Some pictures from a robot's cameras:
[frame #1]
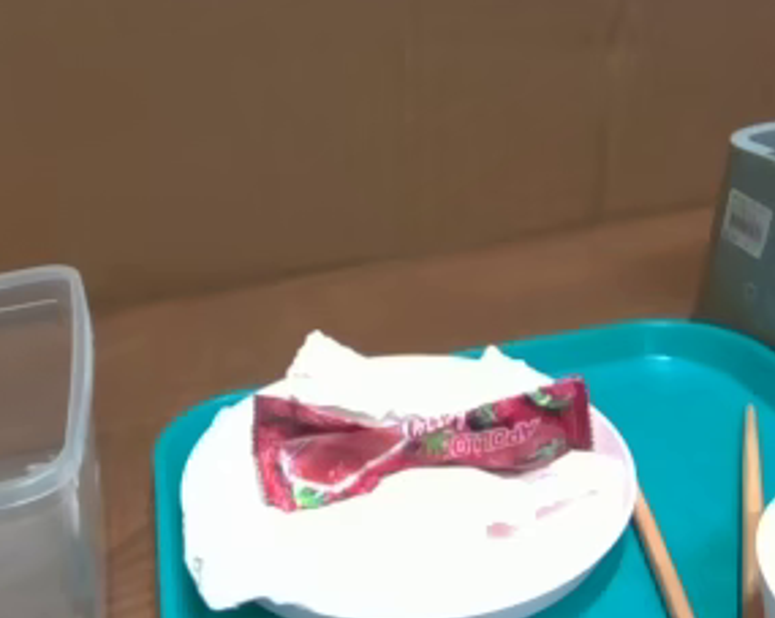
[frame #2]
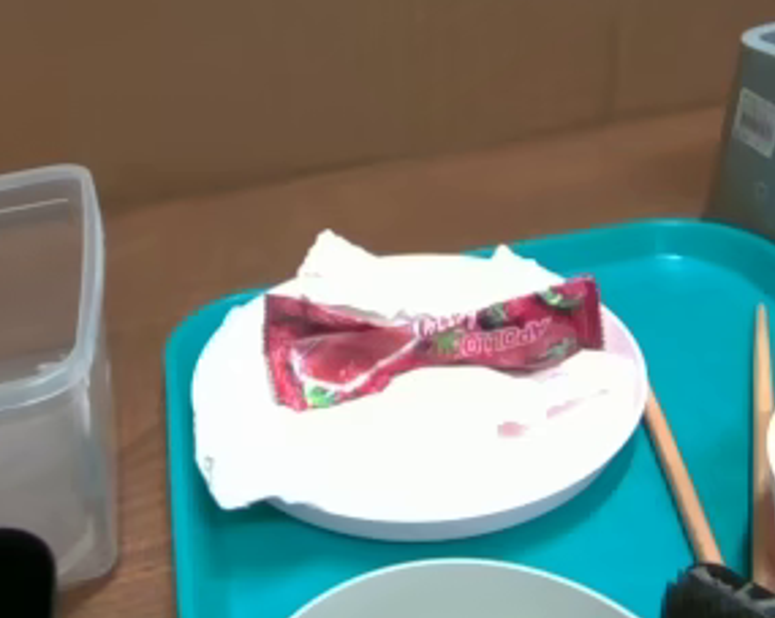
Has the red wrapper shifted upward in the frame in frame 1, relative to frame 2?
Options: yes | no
no
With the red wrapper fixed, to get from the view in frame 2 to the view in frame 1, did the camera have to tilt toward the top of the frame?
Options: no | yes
yes
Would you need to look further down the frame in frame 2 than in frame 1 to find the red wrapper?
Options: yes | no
no
